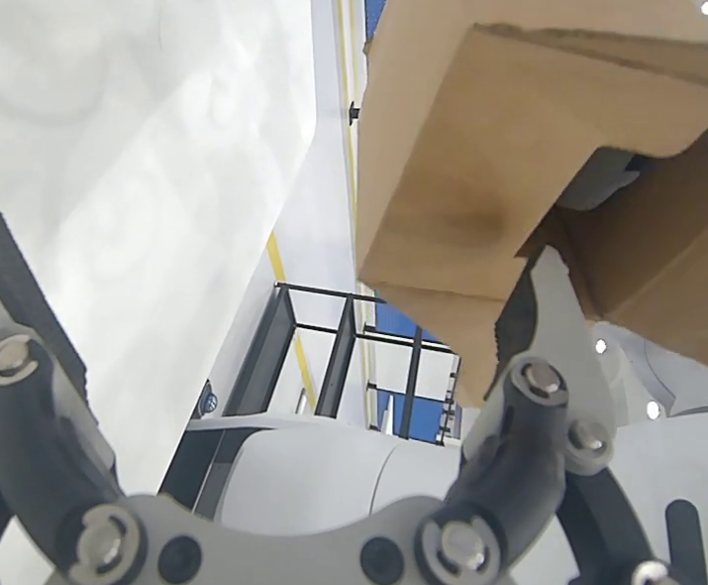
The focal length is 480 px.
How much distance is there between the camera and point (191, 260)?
37.7cm

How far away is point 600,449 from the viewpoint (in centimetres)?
8.8

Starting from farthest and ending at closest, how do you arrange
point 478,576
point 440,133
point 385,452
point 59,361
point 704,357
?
point 385,452 → point 704,357 → point 440,133 → point 59,361 → point 478,576

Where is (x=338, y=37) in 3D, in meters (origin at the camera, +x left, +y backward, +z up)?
(0.086, -2.888, 1.638)

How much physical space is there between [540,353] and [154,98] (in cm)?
27.7

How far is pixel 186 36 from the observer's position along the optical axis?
30.0 centimetres

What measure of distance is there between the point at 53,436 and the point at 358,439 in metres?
0.552

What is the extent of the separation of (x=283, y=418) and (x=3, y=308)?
2.044 ft

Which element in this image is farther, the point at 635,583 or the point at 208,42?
the point at 208,42

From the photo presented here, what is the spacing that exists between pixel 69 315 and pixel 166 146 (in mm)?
132

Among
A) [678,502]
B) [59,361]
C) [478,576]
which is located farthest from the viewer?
[678,502]

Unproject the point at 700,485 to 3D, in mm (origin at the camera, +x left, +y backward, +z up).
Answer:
(-268, -410, -148)

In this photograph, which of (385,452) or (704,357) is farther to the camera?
(385,452)

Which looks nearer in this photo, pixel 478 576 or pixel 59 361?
pixel 478 576

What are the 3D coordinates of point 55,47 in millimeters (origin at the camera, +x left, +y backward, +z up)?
(140, -193, 115)

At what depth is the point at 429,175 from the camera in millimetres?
116

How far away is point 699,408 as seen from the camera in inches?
20.88

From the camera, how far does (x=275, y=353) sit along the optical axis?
232.5 cm

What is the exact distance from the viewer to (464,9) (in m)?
0.091

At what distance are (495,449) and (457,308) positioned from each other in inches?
3.19

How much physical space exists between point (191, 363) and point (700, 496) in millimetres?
418

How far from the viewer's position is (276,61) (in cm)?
47.7

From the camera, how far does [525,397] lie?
87 millimetres
